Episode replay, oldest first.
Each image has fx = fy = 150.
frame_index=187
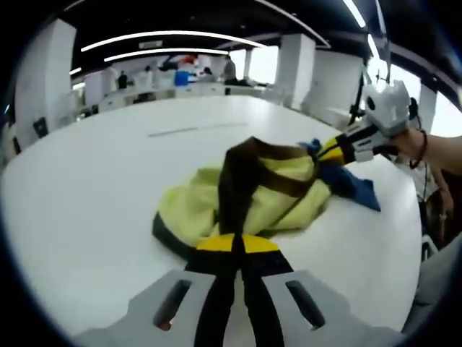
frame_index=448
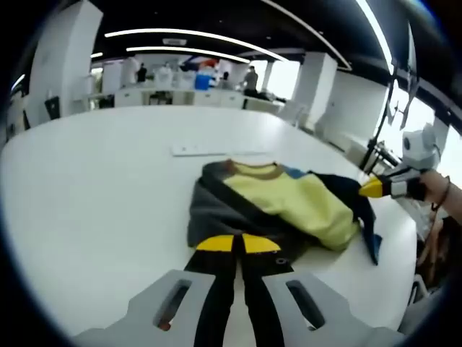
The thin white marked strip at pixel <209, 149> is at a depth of 37.7 cm.
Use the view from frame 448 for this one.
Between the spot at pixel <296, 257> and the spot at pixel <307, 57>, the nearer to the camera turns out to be the spot at pixel <296, 257>.
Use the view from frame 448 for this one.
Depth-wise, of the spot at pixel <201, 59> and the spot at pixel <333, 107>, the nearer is the spot at pixel <333, 107>.
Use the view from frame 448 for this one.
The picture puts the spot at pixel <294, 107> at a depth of 229.9 cm.
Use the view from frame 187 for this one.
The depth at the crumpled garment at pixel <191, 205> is 12.8 cm.
